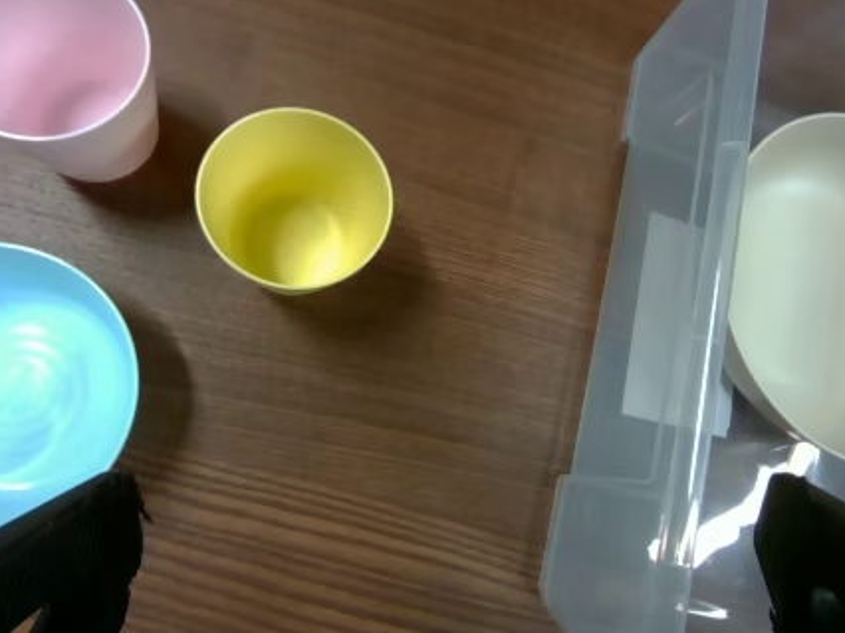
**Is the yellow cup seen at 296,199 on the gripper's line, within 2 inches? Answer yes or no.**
No.

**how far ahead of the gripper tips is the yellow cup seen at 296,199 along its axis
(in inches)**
9.6 inches.

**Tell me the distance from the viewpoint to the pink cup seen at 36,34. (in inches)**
11.0 inches.

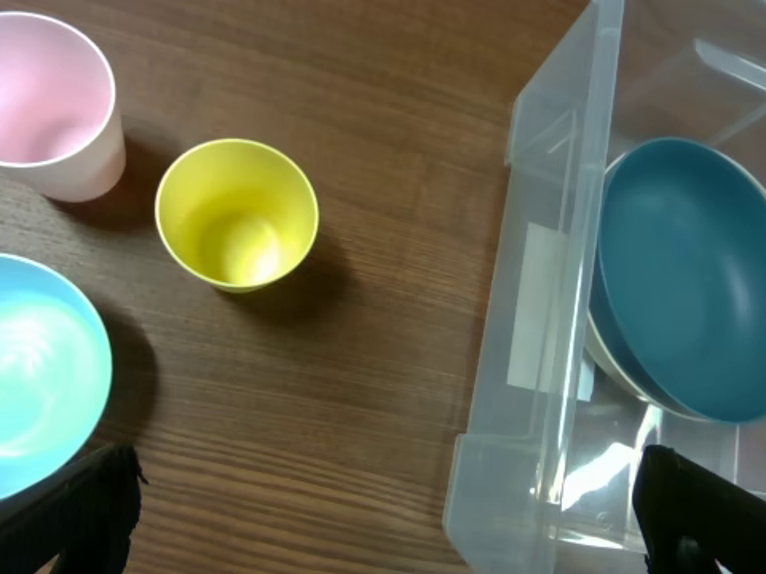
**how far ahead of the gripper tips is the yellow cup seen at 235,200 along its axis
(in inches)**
9.2 inches.

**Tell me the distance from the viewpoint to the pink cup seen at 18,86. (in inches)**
10.8 inches.

